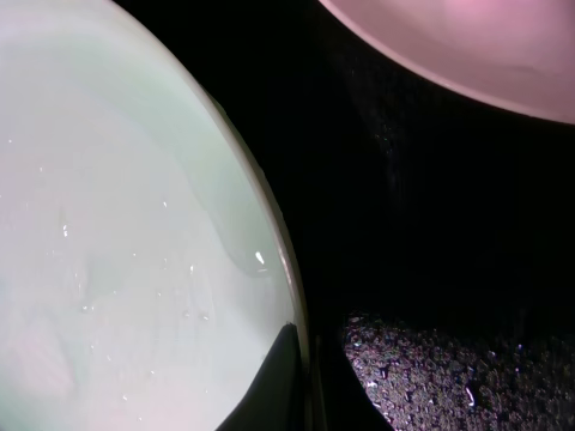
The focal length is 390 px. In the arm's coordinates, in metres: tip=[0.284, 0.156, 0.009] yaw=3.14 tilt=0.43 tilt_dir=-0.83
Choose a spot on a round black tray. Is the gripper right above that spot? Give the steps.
Round black tray: at (460, 240)
Spot straight below the gripper: (319, 326)
Offset right in the image ≈ 0.037 m
Offset up in the image ≈ 0.027 m
Image right, in the arm's axes = (cos(yaw), sin(yaw)) = (cos(3.14), sin(3.14)) = (-1.000, 0.002)
Image up, in the arm's axes = (-sin(yaw), cos(yaw)) = (-0.002, -1.000)
Move = offset right × image right + offset up × image up = 0.037 × (-1.000, 0.002) + 0.027 × (-0.002, -1.000) = (-0.037, -0.027) m
New position = tip + move = (0.284, 0.156) + (-0.037, -0.027) = (0.247, 0.129) m
Length of the move = √((-0.037)² + (-0.027)²) = 0.046 m
Lined up (within 0.02 m)? 0.046 ≥ 0.02, so no
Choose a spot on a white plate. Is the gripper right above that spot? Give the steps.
White plate: at (519, 60)
Spot straight below the gripper: (319, 326)
Offset right in the image ≈ 0.047 m
Offset up in the image ≈ 0.070 m
Image right, in the arm's axes = (cos(yaw), sin(yaw)) = (cos(3.14), sin(3.14)) = (-1.000, 0.002)
Image up, in the arm's axes = (-sin(yaw), cos(yaw)) = (-0.002, -1.000)
Move = offset right × image right + offset up × image up = 0.047 × (-1.000, 0.002) + 0.070 × (-0.002, -1.000) = (-0.047, -0.070) m
New position = tip + move = (0.284, 0.156) + (-0.047, -0.070) = (0.237, 0.086) m
Length of the move = √((-0.047)² + (-0.070)²) = 0.084 m
Lined up (within 0.02 m)? 0.084 ≥ 0.02, so no
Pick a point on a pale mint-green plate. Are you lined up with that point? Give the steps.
Pale mint-green plate: at (77, 240)
Spot straight below the gripper: (319, 326)
Offset right in the image ≈ -0.086 m
Offset up in the image ≈ 0.021 m
Image right, in the arm's axes = (cos(yaw), sin(yaw)) = (cos(3.14), sin(3.14)) = (-1.000, 0.002)
Image up, in the arm's axes = (-sin(yaw), cos(yaw)) = (-0.002, -1.000)
Move = offset right × image right + offset up × image up = -0.086 × (-1.000, 0.002) + 0.021 × (-0.002, -1.000) = (0.086, -0.021) m
New position = tip + move = (0.284, 0.156) + (0.086, -0.021) = (0.370, 0.135) m
Length of the move = √(0.086² + (-0.021)²) = 0.089 m
Lined up (within 0.02 m)? 0.089 ≥ 0.02, so no
